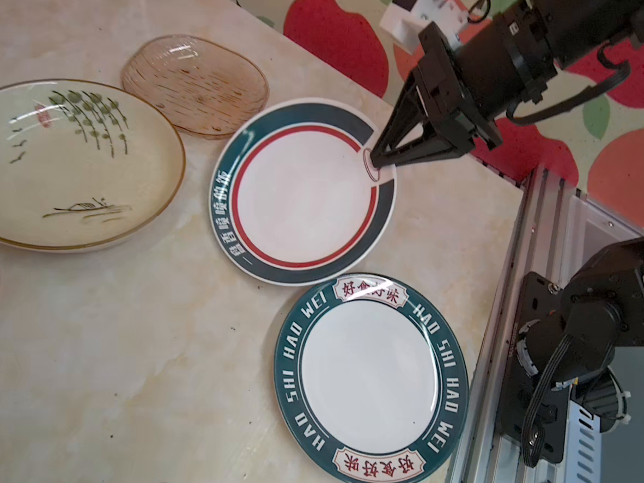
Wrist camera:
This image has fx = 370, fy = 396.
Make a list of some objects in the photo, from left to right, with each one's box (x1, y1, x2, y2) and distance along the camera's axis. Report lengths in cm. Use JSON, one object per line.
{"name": "clear plastic plate", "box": [121, 34, 269, 139], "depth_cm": 43.3}
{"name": "cream oval plate", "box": [210, 99, 396, 285], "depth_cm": 37.1}

